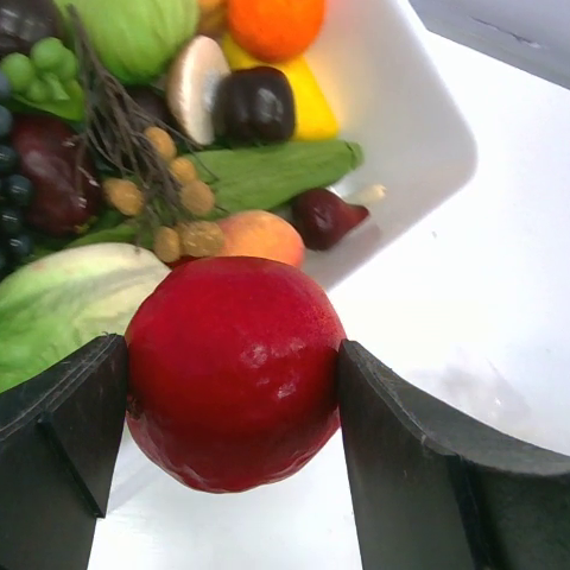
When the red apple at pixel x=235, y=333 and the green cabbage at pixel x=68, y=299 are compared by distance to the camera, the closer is the red apple.
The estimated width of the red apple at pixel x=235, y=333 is 5.5 cm.
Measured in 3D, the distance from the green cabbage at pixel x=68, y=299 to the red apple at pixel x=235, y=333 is 19.3 cm.
